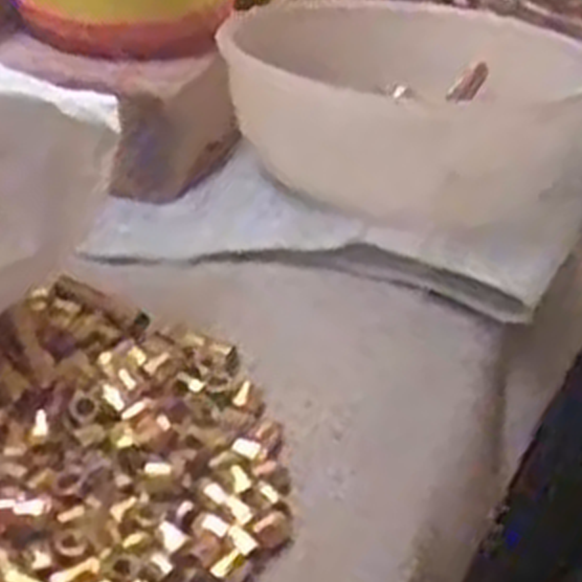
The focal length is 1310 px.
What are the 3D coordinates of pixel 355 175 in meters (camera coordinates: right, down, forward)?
(0.024, -0.043, 0.491)

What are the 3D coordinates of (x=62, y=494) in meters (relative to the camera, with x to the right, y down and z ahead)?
(-0.069, 0.062, 0.402)

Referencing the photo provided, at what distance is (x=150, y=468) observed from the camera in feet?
1.324

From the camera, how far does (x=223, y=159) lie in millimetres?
527

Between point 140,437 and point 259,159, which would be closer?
point 140,437

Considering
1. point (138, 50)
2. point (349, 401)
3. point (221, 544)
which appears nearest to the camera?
point (221, 544)

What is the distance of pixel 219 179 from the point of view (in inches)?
20.83

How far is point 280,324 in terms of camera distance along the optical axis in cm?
47.0

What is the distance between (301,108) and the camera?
1.601 ft

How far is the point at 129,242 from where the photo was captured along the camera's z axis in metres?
0.528

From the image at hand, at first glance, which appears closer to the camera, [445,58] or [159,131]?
[159,131]

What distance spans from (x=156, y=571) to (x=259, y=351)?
106 mm

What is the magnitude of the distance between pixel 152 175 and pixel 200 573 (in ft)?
0.670

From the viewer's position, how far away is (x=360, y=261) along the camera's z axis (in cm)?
48.3

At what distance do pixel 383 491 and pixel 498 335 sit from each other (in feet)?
0.270

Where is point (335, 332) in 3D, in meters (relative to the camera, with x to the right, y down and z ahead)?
(0.016, 0.015, 0.464)

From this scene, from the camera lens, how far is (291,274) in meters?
0.488

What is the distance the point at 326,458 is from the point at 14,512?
0.098 m

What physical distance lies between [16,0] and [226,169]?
115 mm

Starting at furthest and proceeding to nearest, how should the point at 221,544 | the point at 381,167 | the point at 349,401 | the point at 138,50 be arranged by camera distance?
the point at 138,50 → the point at 381,167 → the point at 349,401 → the point at 221,544

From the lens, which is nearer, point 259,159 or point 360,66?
point 259,159

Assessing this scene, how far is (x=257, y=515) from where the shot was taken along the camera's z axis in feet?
1.300

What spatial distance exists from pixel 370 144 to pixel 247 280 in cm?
6.8
